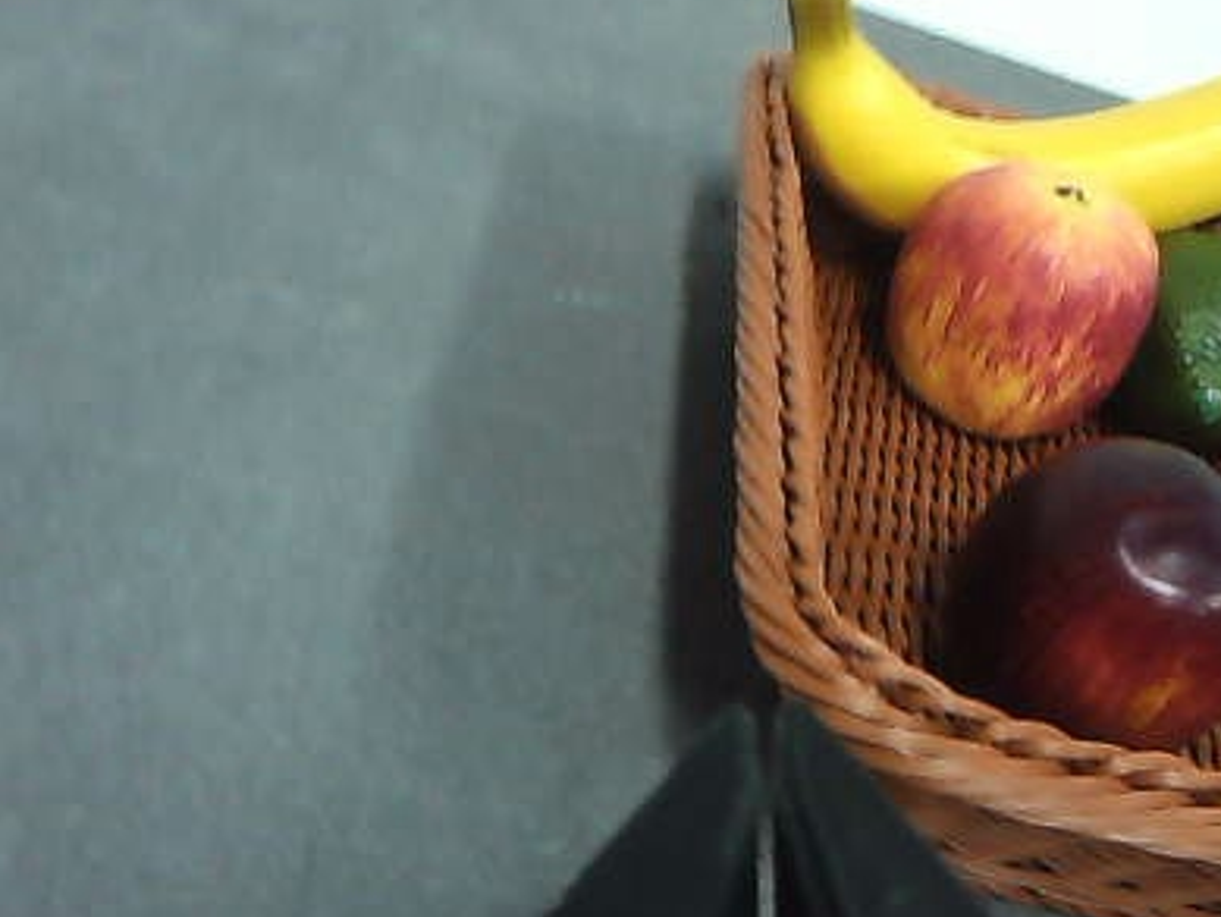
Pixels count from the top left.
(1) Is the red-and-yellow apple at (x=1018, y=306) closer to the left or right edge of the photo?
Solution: right
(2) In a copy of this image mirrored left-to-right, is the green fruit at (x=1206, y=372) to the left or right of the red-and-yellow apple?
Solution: left
